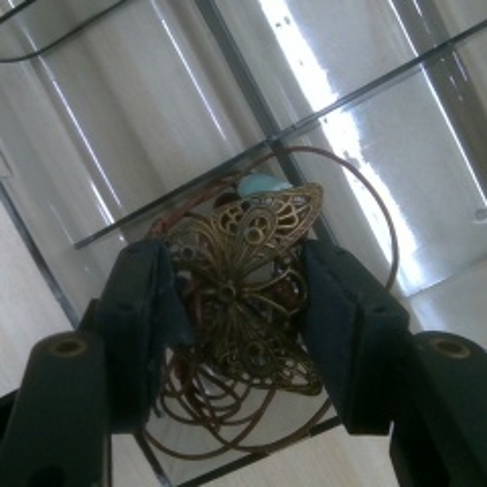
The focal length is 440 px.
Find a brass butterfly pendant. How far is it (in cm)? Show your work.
Pixel: (234, 248)
Edges: (242, 381), (244, 199)
Size in the image = √((244 - 242)² + (381 - 199)²) = 182 px
Physical size ≈ 4.1 cm
Depth = focal length × physical size / size in the image = 440 × 4.1 / 182 = 9.9 cm
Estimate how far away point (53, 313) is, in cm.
14.9
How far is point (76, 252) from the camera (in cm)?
14.5
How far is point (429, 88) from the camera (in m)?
0.13
